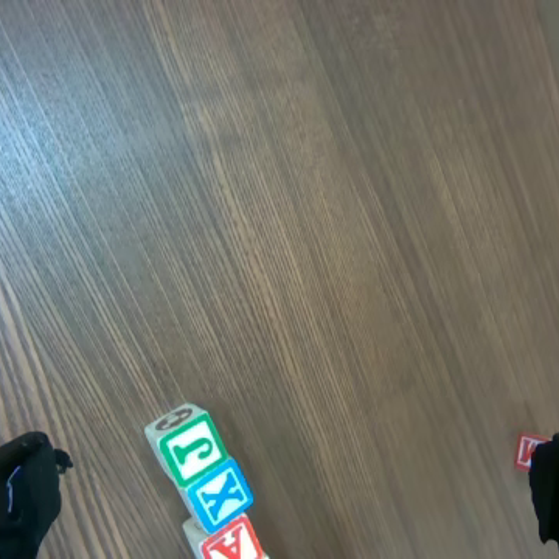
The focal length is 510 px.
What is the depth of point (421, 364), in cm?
38.0
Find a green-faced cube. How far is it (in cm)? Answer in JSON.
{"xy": [184, 437], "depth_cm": 25.7}
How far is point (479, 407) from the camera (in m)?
0.41
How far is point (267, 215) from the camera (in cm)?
32.2
